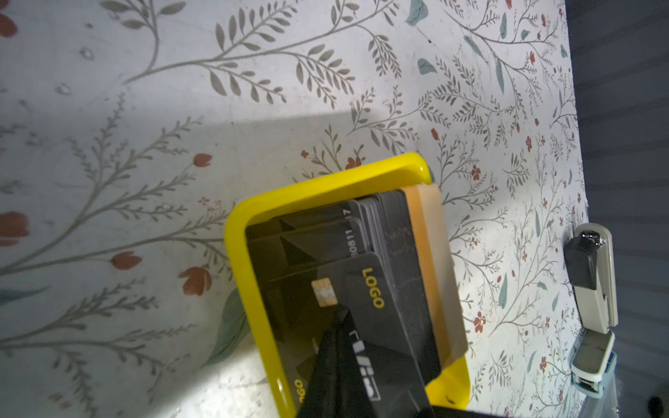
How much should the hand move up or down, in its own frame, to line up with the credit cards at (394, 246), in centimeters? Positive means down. -3.2
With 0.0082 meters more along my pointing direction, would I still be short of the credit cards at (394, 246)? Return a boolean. true
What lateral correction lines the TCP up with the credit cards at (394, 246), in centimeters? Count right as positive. 2.6
